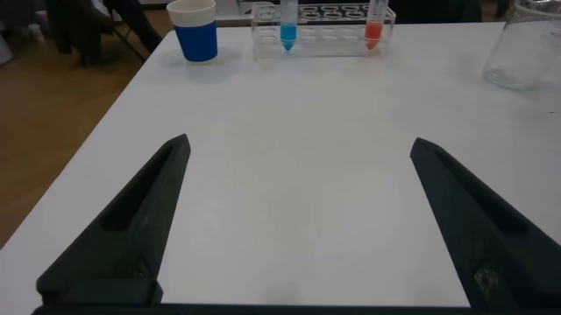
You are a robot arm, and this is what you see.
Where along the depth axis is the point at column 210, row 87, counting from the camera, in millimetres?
Roughly 437 millimetres.
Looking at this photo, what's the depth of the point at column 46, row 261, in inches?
That's 9 inches.
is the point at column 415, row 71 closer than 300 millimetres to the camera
no
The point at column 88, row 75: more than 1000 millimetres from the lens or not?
yes
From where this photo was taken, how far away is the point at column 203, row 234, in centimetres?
Looks like 25 centimetres.
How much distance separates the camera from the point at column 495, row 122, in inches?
About 14 inches from the camera.
